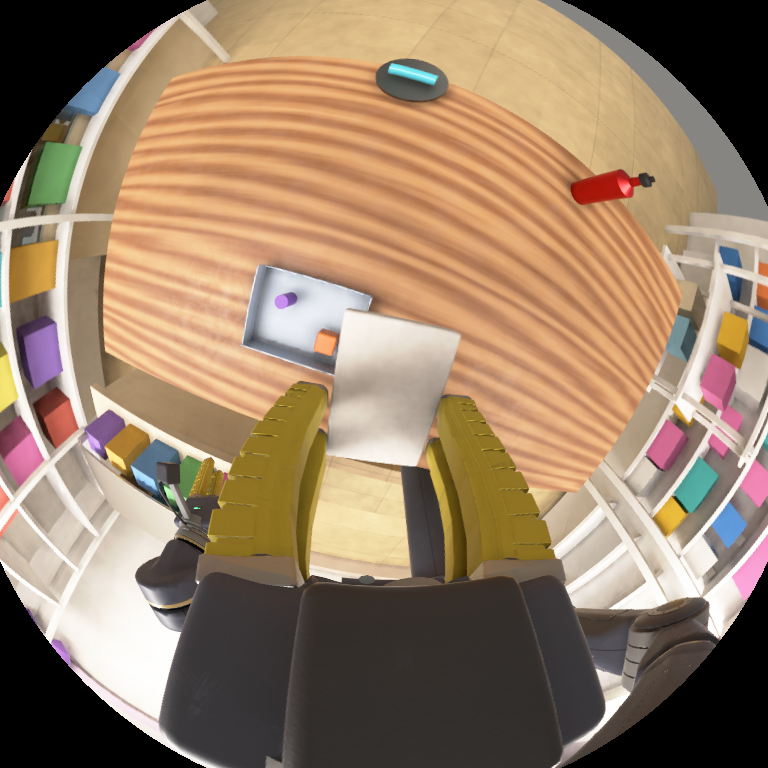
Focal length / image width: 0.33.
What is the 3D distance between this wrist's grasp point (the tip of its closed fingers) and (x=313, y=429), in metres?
0.04

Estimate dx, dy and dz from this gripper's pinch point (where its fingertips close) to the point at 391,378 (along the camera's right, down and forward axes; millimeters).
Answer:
(6, -27, -13)

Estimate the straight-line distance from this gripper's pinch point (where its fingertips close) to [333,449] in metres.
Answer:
0.03

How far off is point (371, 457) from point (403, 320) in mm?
85

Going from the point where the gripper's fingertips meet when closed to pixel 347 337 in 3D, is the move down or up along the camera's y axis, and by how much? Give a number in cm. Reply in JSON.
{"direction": "up", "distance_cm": 4.7}

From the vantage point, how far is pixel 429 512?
794 mm

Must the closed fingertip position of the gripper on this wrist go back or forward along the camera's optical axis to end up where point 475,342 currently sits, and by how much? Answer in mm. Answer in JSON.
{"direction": "forward", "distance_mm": 356}

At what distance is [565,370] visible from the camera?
53.1cm

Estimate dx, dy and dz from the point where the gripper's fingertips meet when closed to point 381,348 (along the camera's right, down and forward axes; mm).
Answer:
(1, -42, -20)

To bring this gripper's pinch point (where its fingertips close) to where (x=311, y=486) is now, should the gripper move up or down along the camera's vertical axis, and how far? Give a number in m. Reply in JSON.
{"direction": "down", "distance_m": 0.023}

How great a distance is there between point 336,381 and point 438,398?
5.6cm

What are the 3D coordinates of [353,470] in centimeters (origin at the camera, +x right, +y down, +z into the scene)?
(-20.3, 57.6, 162.4)

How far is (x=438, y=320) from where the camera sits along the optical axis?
0.48 metres

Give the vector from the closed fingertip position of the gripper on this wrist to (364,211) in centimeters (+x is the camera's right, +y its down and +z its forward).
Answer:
(-3.3, -33.9, 24.6)

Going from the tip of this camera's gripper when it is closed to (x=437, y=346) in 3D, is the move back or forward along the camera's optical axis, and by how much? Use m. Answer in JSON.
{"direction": "back", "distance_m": 0.019}

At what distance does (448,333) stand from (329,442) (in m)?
0.09

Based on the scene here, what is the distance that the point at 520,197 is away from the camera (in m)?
0.37

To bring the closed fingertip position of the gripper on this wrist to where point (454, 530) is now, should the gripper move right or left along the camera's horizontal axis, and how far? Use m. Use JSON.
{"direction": "right", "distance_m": 0.032}

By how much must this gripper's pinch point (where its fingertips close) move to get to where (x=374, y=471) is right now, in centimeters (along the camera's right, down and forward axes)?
(-6.1, 55.8, 148.5)

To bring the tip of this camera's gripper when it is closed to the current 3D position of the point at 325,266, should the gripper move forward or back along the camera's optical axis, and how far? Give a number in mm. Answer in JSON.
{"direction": "forward", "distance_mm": 288}
